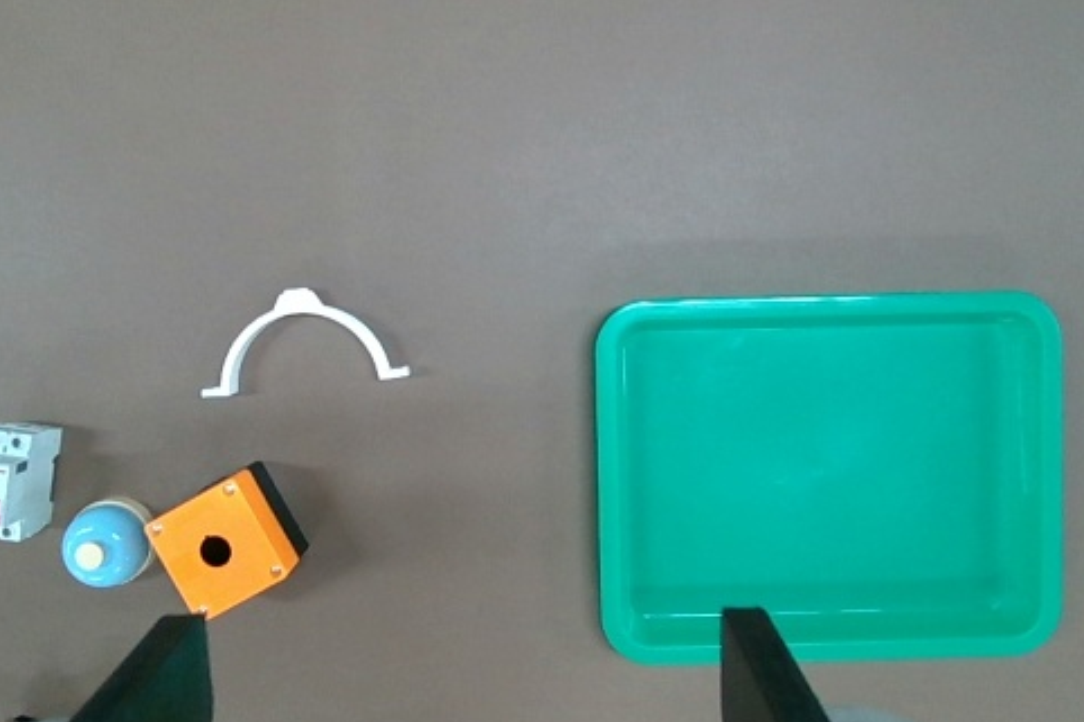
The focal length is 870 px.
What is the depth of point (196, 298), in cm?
64.5
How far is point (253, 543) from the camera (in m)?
0.586
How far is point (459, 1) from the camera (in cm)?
63.5
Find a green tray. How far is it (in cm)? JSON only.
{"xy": [835, 462], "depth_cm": 64.5}
